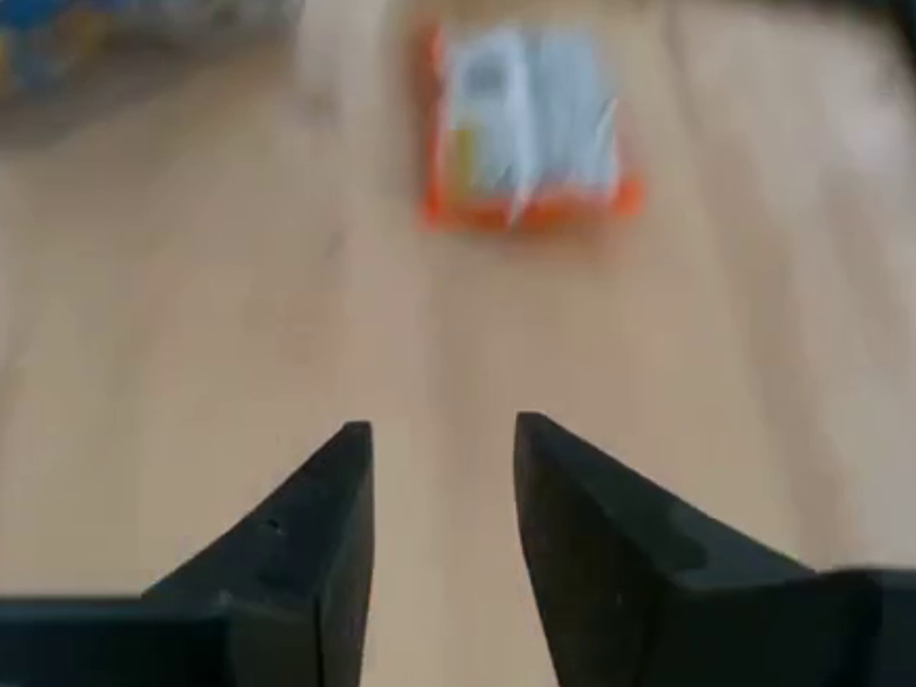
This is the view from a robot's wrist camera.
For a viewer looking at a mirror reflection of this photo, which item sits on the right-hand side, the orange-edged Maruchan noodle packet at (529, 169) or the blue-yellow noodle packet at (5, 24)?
the blue-yellow noodle packet

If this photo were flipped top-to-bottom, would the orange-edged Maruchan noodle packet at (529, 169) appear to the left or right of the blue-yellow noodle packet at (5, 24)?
right

